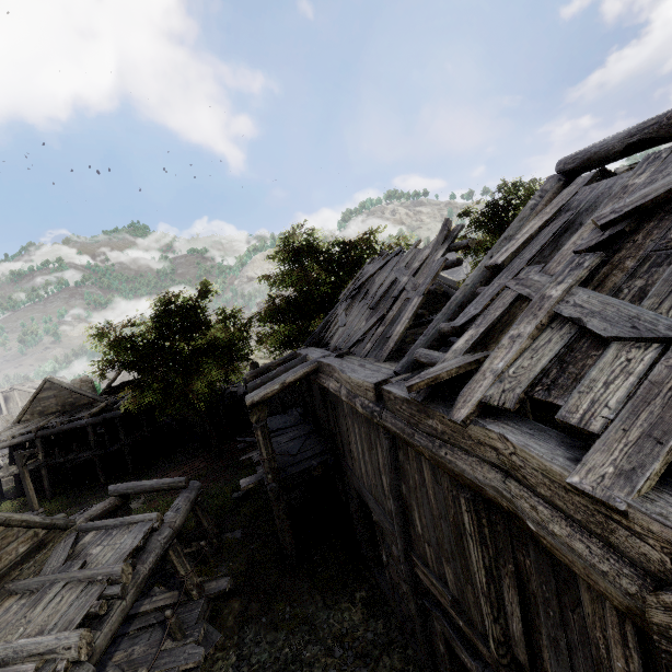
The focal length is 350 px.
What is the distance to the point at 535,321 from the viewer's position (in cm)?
389

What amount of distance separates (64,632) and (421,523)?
6289 millimetres

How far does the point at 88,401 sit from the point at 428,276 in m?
30.5

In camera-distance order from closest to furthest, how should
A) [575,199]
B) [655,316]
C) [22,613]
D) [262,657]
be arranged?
1. [655,316]
2. [575,199]
3. [22,613]
4. [262,657]

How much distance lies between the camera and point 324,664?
8300 mm

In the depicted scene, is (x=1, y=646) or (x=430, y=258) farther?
(x=430, y=258)

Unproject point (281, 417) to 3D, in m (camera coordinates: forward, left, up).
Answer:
(17.12, 2.65, -4.00)

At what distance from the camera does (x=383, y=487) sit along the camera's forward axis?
277 inches

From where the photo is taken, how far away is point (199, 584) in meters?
10.1

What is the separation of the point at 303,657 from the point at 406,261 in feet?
36.7

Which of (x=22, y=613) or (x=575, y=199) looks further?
(x=22, y=613)

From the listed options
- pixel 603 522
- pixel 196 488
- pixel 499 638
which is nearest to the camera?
pixel 603 522

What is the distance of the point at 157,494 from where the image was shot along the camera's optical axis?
19917 mm

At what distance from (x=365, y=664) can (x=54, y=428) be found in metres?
28.4

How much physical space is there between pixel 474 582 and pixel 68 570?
850 cm

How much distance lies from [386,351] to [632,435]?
620cm

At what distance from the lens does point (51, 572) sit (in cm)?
773

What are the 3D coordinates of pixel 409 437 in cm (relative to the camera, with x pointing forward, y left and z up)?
(502, -106, -145)

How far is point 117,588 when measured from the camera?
719cm

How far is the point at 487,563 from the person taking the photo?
3767mm

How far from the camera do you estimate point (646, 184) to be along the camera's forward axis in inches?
174

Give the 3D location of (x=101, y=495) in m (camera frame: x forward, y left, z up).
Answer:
(23.23, 15.64, -10.62)

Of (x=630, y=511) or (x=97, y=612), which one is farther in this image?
(x=97, y=612)
